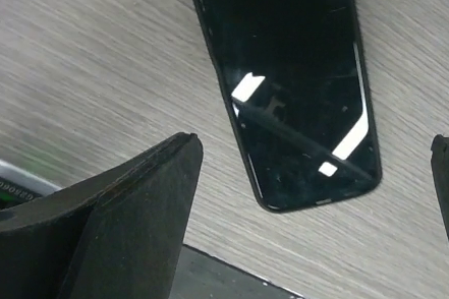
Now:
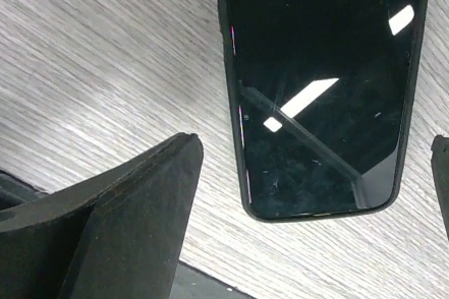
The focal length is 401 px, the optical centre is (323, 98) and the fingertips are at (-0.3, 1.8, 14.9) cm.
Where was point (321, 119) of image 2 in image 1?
[302, 118]
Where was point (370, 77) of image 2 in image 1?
[331, 80]
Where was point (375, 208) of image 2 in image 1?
[366, 191]
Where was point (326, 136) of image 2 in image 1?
[309, 132]
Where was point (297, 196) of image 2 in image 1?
[299, 188]
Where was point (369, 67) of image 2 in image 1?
[328, 72]
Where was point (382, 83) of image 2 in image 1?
[342, 83]
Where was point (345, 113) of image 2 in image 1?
[319, 110]
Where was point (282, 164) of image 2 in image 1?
[279, 160]
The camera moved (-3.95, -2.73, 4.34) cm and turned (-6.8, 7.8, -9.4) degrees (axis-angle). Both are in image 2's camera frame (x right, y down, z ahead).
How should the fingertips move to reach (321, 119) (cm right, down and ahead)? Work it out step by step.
Match in image 1: (302, 118)
Lens distortion: small
Corrected for the turn = (302, 118) rotated by (6.8, -7.8, 9.4) degrees = (248, 62)
Shift in x = 248 - 321 = -73 px
Pixels from centre = 248 - 323 = -75 px
Depth = (focal length * move right - pixels from centre * move ahead) / shift = (401 * (-3.95) - (-75) * 4.34) / (-73) = (-1583.95 - (-325.5)) / (-73) = -1258.45 / (-73) = 17.2 cm
Right of the camera = (x - centre x) * depth / focal length = (321 - 323) * 17.2 / 401 = -0.1 cm
Down from the camera = (y - centre y) * depth / focal length = (119 - 98) * 17.2 / 401 = 0.9 cm
From the fingertips = (right, down, depth) - fingertips = (-0.1, 0.9, 17.2) - (-0.3, 1.8, 14.9) = (0.2, -0.9, 2.3) cm
If I closed now, would that point be between the fingertips? no
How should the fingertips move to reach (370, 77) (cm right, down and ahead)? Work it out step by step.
Match in image 1: (331, 80)
Lens distortion: small
Corrected for the turn = (331, 80) rotated by (6.8, -7.8, 9.4) degrees = (283, 29)
Shift in x = 283 - 370 = -87 px
Pixels from centre = 283 - 323 = -40 px
Depth = (focal length * move right - pixels from centre * move ahead) / shift = (401 * (-3.95) - (-40) * 4.34) / (-87) = (-1583.95 - (-173.6)) / (-87) = -1410.35 / (-87) = 16.2 cm
Right of the camera = (x - centre x) * depth / focal length = (370 - 323) * 16.2 / 401 = 1.9 cm
Down from the camera = (y - centre y) * depth / focal length = (77 - 98) * 16.2 / 401 = -0.8 cm
From the fingertips = (right, down, depth) - fingertips = (1.9, -0.8, 16.2) - (-0.3, 1.8, 14.9) = (2.2, -2.6, 1.3) cm
If I closed now, would that point be between the fingertips? no
